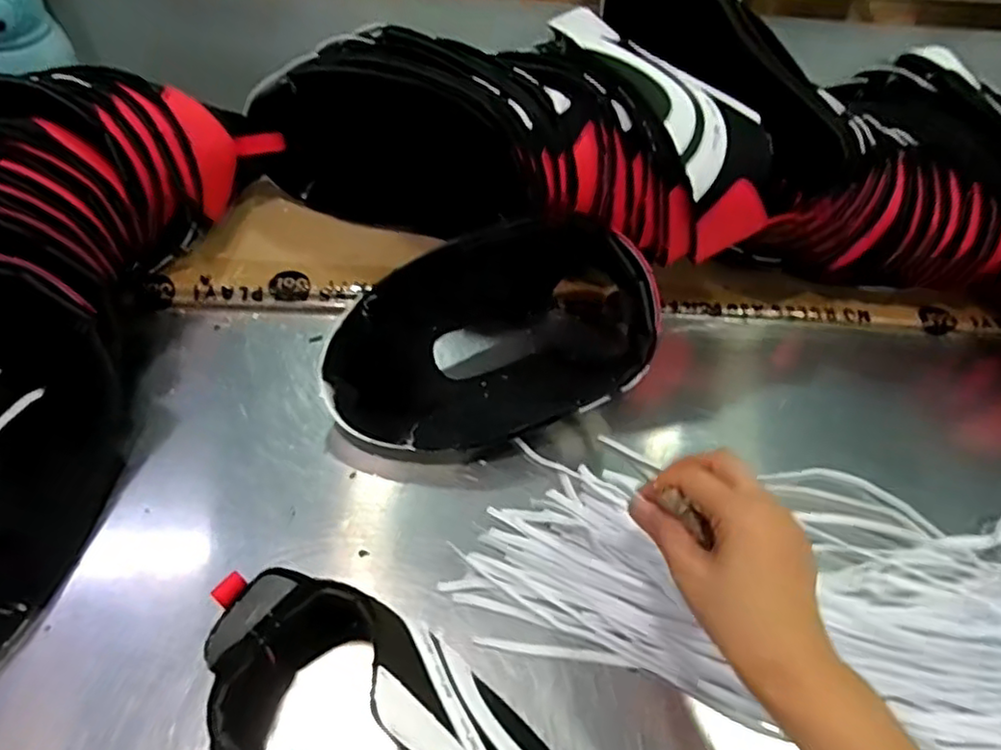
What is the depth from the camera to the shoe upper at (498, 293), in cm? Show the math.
Edge pixels: (327, 407), (649, 265)
Real size parallel to the image plane ≈ 26.6 cm
Apparent size = √((649 − 327)² + (407 − 265)²) = 352 px
Focal length ≈ 650 px
Depth = focal length × real size / apparent size = 650 × 26.6 / 352 = 49.1 cm
